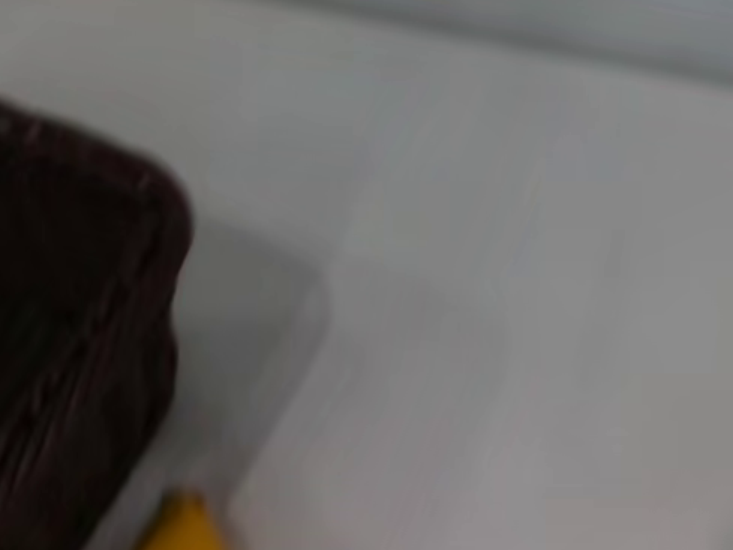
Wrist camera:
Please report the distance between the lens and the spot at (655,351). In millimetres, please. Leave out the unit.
415

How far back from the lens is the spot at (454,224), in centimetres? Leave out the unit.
46

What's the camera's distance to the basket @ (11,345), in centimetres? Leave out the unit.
40

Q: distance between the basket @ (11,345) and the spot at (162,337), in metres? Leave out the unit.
0.10

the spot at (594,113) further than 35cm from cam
Yes

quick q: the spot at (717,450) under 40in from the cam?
Yes

